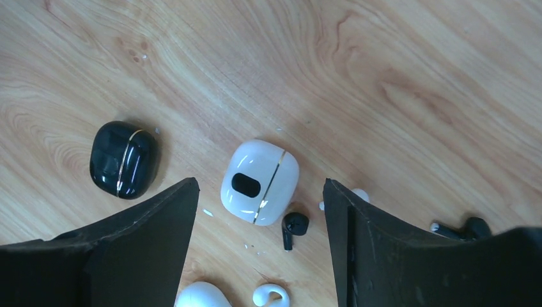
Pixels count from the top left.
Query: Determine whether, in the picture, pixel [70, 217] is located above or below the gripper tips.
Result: In the picture, pixel [70, 217] is below the gripper tips.
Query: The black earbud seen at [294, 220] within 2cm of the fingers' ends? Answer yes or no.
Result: no
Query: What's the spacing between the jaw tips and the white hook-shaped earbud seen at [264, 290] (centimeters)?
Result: That's about 10.1cm.
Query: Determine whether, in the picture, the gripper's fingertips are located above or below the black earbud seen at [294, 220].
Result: The gripper's fingertips appear above the black earbud seen at [294, 220] in the picture.
